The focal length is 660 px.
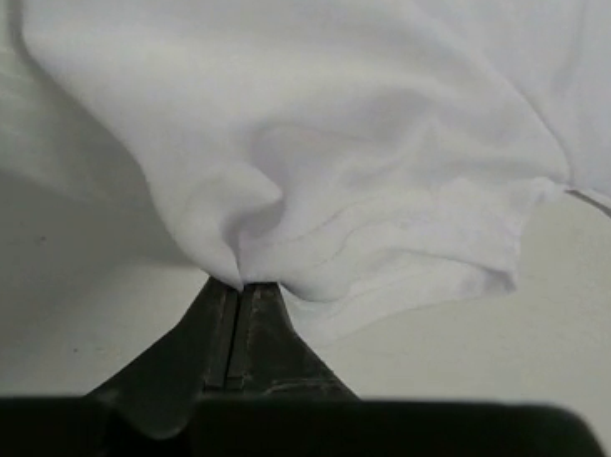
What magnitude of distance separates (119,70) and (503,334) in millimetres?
195

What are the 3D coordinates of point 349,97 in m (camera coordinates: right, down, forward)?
(0.012, -0.036, 0.178)

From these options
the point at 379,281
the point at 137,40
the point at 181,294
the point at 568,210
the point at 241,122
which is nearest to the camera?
the point at 137,40

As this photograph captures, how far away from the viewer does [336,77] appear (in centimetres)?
17.4

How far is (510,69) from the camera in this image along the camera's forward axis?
0.199 meters

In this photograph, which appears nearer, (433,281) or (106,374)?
(106,374)

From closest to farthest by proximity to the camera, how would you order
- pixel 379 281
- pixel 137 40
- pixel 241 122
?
pixel 137 40 < pixel 241 122 < pixel 379 281

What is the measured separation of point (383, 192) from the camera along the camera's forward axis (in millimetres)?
198

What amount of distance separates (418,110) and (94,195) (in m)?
0.093

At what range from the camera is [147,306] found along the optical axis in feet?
0.610

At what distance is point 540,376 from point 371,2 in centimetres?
20.8

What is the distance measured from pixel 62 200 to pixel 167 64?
0.042 meters

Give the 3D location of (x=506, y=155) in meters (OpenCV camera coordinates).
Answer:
(0.064, -0.023, 0.213)

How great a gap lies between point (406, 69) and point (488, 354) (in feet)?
0.473

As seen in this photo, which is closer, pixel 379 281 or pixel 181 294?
pixel 181 294

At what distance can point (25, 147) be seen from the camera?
14.7cm

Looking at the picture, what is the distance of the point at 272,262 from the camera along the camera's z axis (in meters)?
0.186

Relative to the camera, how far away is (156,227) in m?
0.174

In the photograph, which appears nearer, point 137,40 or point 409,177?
point 137,40

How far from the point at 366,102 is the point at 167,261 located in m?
0.070

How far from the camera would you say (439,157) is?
0.656 feet

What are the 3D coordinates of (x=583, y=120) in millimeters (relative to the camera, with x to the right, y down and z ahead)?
(94, -37, 226)

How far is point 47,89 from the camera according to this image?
0.143 m
